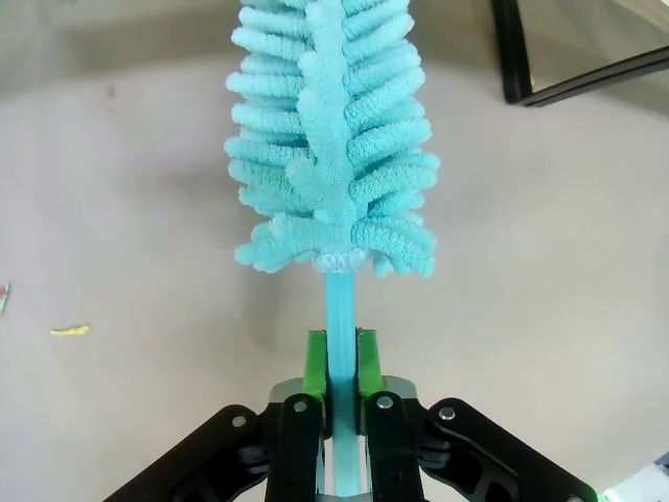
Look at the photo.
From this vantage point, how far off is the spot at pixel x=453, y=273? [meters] 0.240
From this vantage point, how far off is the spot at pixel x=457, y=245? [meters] 0.238
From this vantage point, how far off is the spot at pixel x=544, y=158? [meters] 0.240
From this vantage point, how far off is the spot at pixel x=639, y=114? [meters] 0.252
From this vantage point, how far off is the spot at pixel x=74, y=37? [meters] 0.178
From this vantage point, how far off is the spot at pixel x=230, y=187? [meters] 0.211
